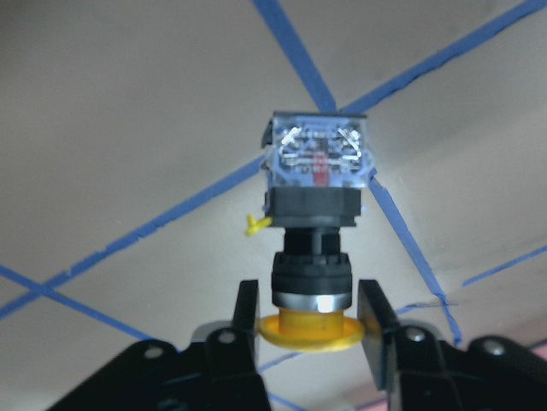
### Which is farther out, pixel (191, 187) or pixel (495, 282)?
Pixel (495, 282)

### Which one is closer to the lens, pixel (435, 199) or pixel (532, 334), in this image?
Pixel (435, 199)

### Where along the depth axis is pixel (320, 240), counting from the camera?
13.5 cm

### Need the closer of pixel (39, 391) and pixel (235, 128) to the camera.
Pixel (235, 128)

